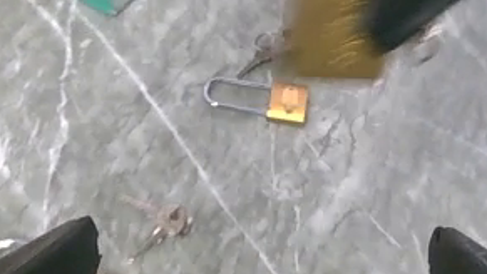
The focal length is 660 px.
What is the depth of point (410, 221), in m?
0.444
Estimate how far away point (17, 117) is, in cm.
44.5
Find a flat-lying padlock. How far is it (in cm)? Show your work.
Pixel: (285, 107)
Edge pixels: (205, 89), (307, 106)
Apparent span = √((307 - 205)² + (106 - 89)²) = 103 px
True span ≈ 7.5 cm
Depth = focal length · true span / apparent span = 660 · 7.5 / 103 = 48.1 cm
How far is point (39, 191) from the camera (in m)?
0.426
